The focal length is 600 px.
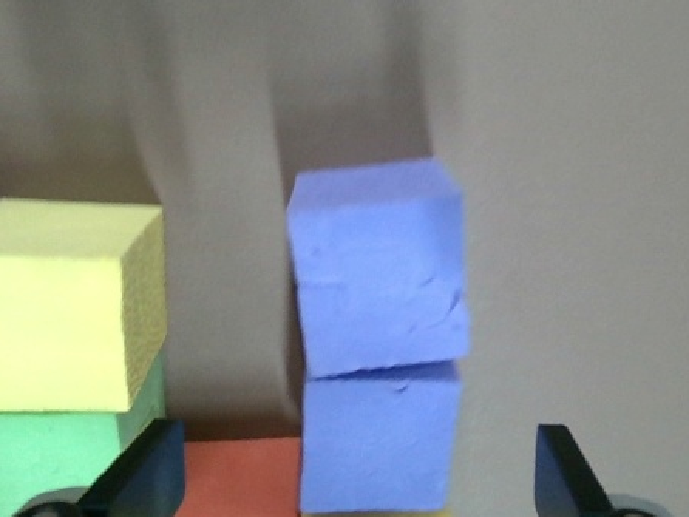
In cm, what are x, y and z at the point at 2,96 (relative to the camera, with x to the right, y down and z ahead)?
(-13.0, -6.2, 23.6)

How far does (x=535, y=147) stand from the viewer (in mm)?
248

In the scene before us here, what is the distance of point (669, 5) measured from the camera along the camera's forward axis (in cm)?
22.8

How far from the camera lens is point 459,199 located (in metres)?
0.19

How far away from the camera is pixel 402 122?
0.24m

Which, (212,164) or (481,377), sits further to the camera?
(481,377)

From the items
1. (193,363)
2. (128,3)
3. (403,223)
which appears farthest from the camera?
(193,363)

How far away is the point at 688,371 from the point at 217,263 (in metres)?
0.24

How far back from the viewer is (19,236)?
8.41 inches

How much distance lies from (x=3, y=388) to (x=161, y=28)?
0.456 ft

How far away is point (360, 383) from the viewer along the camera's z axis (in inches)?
8.54

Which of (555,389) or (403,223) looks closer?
(403,223)

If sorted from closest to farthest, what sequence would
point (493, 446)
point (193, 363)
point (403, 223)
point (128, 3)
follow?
point (403, 223) → point (128, 3) → point (193, 363) → point (493, 446)

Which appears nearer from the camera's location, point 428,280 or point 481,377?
point 428,280

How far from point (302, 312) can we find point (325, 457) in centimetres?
6.3

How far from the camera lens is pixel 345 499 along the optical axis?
0.24m

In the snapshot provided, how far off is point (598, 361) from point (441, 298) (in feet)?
0.43

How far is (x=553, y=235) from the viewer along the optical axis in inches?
10.34

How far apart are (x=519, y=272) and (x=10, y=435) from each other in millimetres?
209

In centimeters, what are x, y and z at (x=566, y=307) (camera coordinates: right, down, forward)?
(10.5, 2.3, 27.6)

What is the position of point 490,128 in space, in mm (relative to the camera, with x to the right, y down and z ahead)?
(61, -55, 245)

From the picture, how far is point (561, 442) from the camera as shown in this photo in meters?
0.14

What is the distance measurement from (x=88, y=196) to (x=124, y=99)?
4.3 cm
